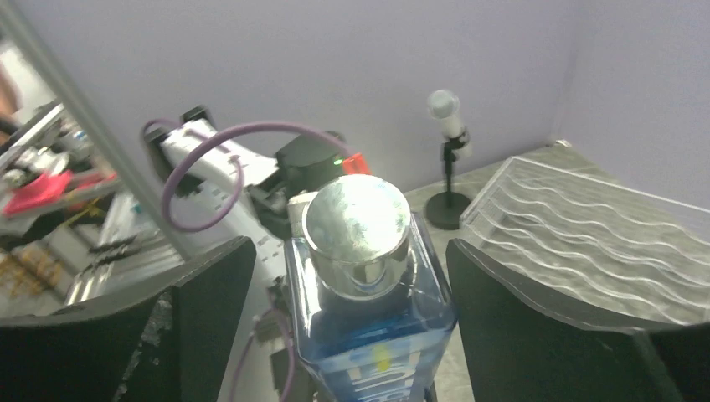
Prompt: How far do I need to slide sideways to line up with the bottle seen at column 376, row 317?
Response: 1.1 cm right

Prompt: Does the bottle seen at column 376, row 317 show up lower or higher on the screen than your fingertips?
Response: lower

